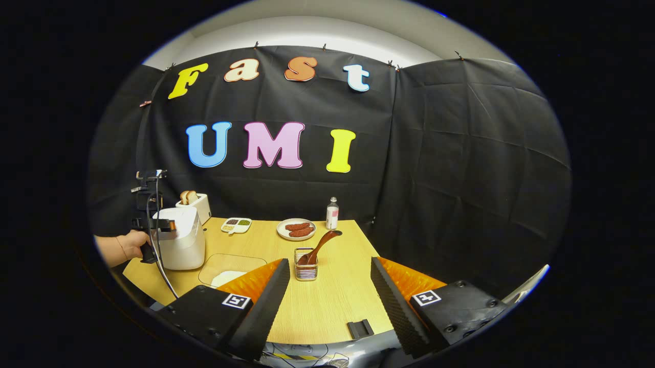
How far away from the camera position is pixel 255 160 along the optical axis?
888 millimetres

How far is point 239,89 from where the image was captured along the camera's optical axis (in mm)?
731

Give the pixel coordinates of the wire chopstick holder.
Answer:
(306, 270)

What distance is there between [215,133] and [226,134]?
8.0 centimetres

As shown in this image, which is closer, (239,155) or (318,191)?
(239,155)

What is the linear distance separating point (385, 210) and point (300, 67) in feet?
4.157

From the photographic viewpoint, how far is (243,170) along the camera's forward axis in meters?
0.884

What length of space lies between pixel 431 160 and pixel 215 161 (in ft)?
4.148

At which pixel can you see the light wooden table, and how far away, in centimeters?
(327, 307), 34.8 centimeters

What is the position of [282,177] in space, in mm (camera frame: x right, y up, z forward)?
(-272, 66, 953)

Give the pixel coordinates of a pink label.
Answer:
[333,214]

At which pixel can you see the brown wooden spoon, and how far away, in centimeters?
[320,245], 49.8 centimeters

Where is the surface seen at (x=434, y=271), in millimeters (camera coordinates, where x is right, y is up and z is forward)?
(617, -556, 685)

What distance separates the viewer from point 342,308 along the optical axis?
34.4 centimetres

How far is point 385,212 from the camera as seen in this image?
1101mm

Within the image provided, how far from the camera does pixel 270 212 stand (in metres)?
0.986

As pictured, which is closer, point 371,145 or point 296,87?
point 296,87

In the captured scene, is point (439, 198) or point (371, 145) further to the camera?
point (371, 145)

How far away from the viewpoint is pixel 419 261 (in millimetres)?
795

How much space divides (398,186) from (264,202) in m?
0.858

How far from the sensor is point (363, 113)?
970 mm
